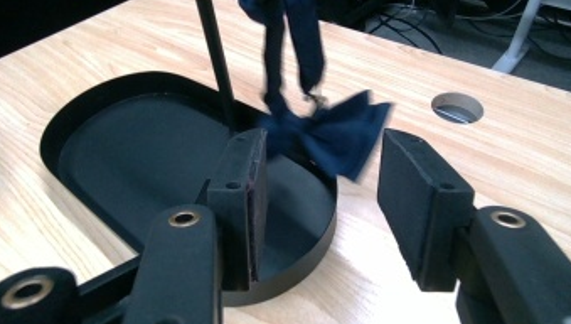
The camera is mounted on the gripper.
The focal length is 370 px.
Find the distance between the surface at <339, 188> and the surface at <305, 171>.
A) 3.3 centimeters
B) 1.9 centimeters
A
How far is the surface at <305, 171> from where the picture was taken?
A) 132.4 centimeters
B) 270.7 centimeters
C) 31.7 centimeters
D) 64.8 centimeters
C
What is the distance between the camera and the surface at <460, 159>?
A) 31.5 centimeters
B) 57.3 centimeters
A
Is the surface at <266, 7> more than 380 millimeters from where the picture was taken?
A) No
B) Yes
A
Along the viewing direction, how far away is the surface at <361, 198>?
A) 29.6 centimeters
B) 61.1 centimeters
A
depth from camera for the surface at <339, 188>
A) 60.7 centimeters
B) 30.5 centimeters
B
